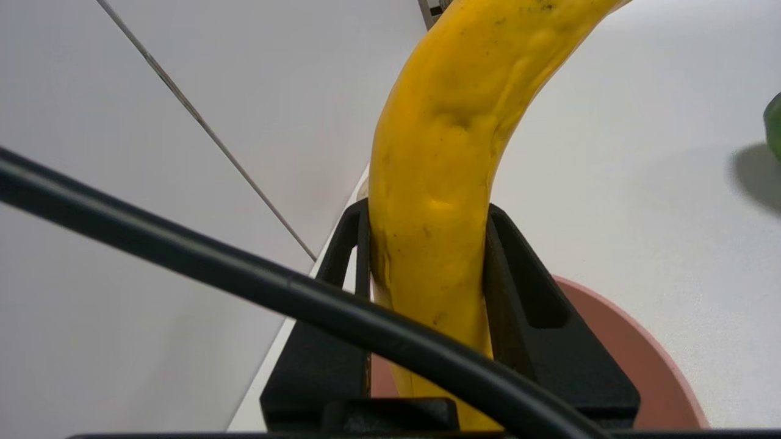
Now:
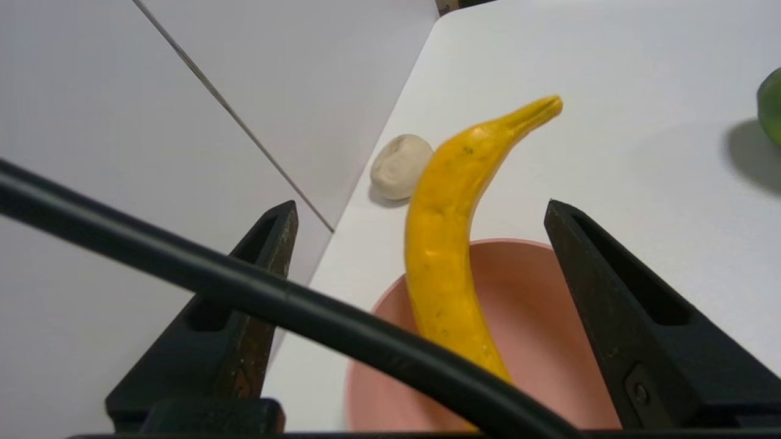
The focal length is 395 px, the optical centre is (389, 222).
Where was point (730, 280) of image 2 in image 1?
[755, 313]
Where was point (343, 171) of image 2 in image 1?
[328, 195]
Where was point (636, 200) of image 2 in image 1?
[641, 226]
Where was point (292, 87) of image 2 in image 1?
[274, 105]
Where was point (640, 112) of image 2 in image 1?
[640, 135]
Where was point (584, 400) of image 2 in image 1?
out of view
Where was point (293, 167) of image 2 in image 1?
[273, 189]
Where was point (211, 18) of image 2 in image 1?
[187, 28]
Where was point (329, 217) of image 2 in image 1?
[311, 245]
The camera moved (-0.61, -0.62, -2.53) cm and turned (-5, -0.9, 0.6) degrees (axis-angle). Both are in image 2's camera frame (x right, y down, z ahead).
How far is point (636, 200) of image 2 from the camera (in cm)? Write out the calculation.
Match in image 1: (641, 226)
Lens distortion: small
Without the rotation = (641, 226) rotated by (5, 0.9, -0.6) degrees = (651, 189)
Disparity in x = 651 − 636 = 15 px
Pixels from centre = 651 − 389 = 262 px
Depth = (focal length × move right − pixels from centre × move ahead) ÷ disparity = (395 × (-0.61) − 262 × (-2.53)) ÷ 15 = (-240.95 − (-662.86)) ÷ 15 = 421.91 ÷ 15 = 28.1 cm
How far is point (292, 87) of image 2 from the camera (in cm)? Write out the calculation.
Match in image 1: (274, 105)
Lens distortion: small
Without the rotation = (274, 105) rotated by (5, 0.9, -0.6) degrees = (276, 68)
Disparity in y = 68 − 87 = -19 px
Pixels from centre = 68 − 222 = -154 px
Depth = (focal length × move down − pixels from centre × move ahead) ÷ disparity = (395 × (-0.62) − (-154) × (-2.53)) ÷ (-19) = (-244.9 − 389.62) ÷ (-19) = -634.52 ÷ (-19) = 33.4 cm
